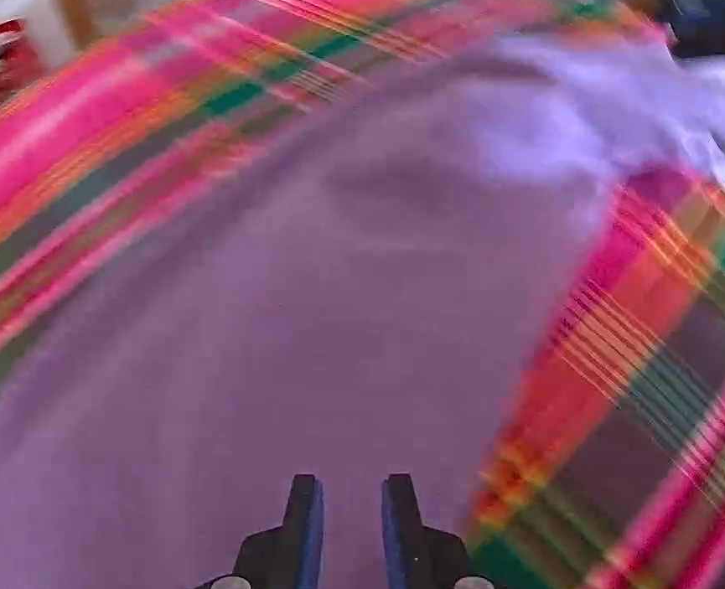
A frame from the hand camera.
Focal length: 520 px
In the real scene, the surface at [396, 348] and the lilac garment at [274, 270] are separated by 55 mm, point to point.
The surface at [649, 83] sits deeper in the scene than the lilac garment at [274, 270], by 86 mm.
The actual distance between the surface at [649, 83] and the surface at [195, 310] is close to 302 mm.
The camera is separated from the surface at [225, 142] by 267 mm.
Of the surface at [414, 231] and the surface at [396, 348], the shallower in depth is the surface at [396, 348].
